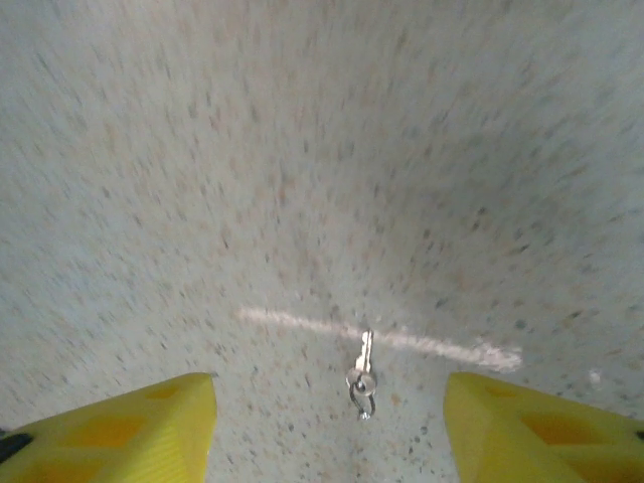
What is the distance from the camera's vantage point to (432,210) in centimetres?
14.7

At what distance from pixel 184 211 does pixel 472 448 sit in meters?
0.16

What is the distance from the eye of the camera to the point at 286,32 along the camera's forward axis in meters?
0.15

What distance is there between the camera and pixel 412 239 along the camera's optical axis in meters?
0.15

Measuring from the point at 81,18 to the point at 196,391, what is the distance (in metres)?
0.20

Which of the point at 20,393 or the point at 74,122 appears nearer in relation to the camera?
the point at 74,122

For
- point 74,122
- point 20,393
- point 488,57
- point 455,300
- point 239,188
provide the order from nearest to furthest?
point 488,57 < point 455,300 < point 239,188 < point 74,122 < point 20,393

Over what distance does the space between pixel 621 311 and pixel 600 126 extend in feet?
0.20

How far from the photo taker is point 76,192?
214mm

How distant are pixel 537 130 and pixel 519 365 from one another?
8.5cm

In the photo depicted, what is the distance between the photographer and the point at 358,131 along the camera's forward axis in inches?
5.90

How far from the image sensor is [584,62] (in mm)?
120

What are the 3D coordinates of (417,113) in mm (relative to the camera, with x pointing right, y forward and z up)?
(34, 141, 47)

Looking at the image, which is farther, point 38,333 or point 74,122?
point 38,333

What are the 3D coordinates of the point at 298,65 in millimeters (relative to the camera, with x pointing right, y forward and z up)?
(-10, 153, 70)

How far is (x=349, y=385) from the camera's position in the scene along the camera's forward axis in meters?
0.18

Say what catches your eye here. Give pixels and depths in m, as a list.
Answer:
- key [362,367]: 0.172 m

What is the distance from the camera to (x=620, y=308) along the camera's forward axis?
13.1cm
